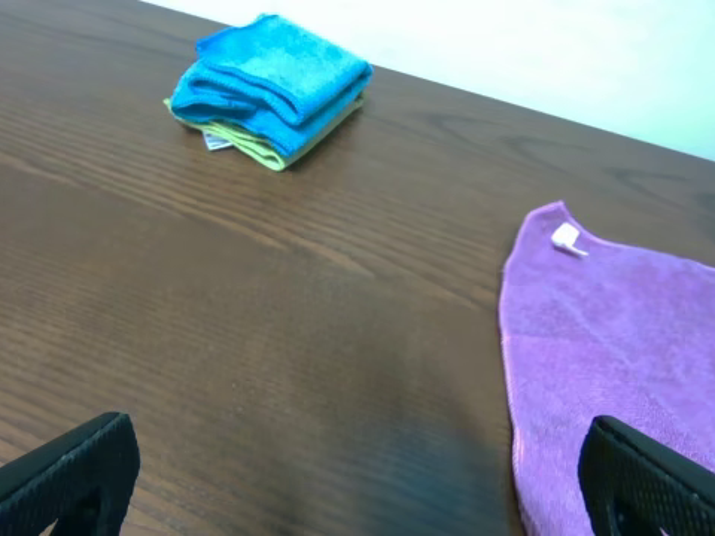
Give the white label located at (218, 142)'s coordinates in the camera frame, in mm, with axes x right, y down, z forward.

(-112, -104, 394)

